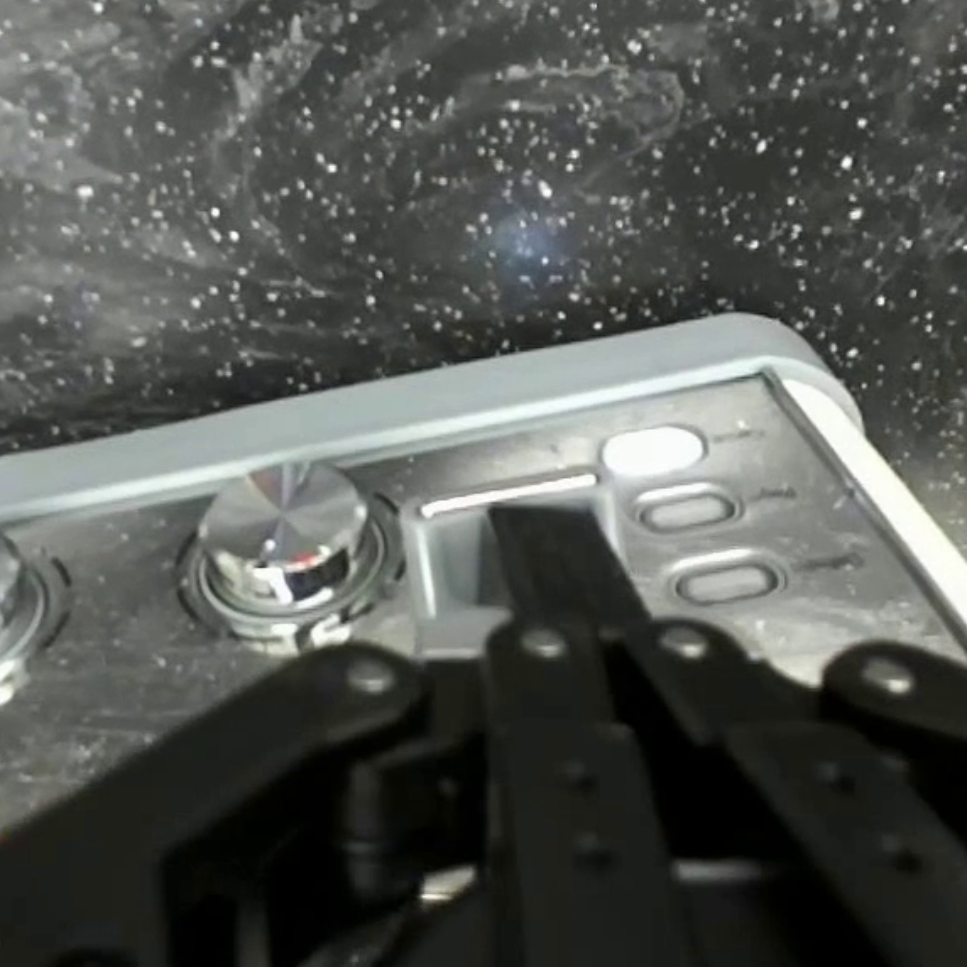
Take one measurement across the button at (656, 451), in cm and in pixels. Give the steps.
Physical size ≈ 1.9 cm
Opposite edges: (601, 461), (704, 443)
Size in pixels = sqrt((704 - 601)^2 + (461 - 443)^2) = 105 px
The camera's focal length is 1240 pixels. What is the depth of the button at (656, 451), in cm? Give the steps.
Distance = focal length * physical size / size in pixels = 1240 * 1.9 / 105 = 22.4 cm
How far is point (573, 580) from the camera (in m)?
0.145
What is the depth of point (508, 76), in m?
0.218
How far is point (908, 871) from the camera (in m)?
0.087
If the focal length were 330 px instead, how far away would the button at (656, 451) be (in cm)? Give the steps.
Distance = focal length * physical size / size in pixels = 330 * 1.9 / 105 = 6.0 cm
